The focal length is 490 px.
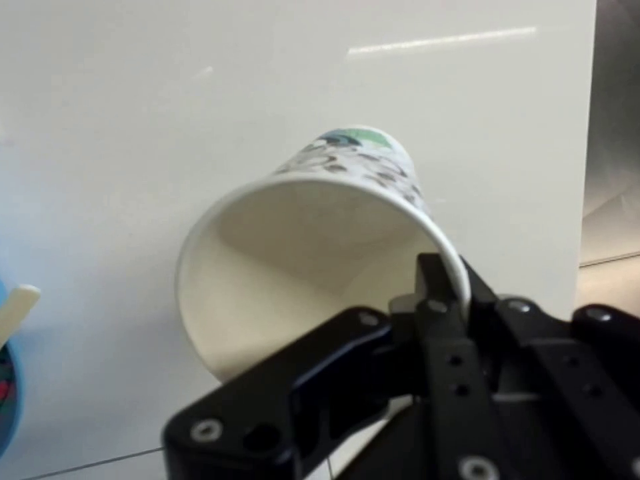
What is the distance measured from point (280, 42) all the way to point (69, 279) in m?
0.18

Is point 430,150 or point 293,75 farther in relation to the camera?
point 430,150

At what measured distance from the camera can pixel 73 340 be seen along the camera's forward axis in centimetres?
30.9

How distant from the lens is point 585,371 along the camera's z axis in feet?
0.31

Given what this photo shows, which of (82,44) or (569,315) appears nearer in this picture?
(82,44)

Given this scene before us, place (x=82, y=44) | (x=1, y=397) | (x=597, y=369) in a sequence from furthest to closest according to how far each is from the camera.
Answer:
(x=1, y=397), (x=82, y=44), (x=597, y=369)

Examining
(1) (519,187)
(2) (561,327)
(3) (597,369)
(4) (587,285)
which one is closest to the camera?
(3) (597,369)

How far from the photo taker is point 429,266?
157 millimetres

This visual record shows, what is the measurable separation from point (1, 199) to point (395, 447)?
26.9 cm

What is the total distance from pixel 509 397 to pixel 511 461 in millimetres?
29

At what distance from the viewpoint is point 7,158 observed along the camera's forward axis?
266 millimetres

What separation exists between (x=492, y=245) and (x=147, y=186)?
216 millimetres

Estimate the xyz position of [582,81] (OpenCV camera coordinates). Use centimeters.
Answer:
(15.8, -9.6, 28.5)

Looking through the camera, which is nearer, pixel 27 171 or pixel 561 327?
pixel 561 327

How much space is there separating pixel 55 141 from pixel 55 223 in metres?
0.04

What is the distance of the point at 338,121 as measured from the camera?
27.9 centimetres

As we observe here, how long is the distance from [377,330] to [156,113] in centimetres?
20.1

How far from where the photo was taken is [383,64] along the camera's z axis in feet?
0.89

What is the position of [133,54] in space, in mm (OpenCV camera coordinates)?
(-94, -94, 255)

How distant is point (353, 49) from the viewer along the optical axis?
26.6cm

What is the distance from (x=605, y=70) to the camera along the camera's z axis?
0.46 meters

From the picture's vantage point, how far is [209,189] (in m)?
0.28

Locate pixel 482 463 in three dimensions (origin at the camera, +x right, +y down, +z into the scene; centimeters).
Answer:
(2.4, 3.2, 7.0)
